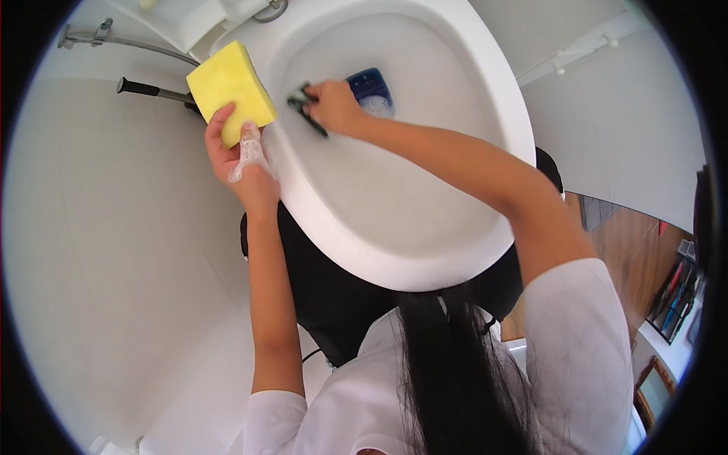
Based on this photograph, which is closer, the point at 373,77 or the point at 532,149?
the point at 532,149

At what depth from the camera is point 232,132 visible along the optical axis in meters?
0.216

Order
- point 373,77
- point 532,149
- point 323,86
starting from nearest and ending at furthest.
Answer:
point 532,149 → point 323,86 → point 373,77

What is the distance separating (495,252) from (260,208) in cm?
30.2

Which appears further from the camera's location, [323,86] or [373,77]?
[373,77]

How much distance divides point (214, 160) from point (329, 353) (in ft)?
1.316

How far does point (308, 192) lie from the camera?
281 mm

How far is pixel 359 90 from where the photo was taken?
0.418 m

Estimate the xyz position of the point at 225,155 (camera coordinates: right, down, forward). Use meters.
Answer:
(-0.142, -0.074, 0.214)

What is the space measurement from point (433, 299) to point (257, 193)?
25.2 cm

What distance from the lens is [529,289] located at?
13.4 centimetres

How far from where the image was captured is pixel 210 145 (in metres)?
0.200

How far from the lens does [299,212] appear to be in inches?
11.35

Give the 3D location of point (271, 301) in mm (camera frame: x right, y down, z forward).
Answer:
(-112, 100, 275)

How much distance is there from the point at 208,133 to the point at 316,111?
5.83 inches

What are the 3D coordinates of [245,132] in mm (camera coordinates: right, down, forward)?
(-117, -96, 209)

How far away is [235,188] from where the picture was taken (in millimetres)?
227

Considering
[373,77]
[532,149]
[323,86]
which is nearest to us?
[532,149]

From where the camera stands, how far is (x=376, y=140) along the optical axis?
252mm

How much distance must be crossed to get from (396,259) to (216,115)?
267 millimetres

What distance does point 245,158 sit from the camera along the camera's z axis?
20.7 centimetres

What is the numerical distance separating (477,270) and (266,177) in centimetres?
27.9
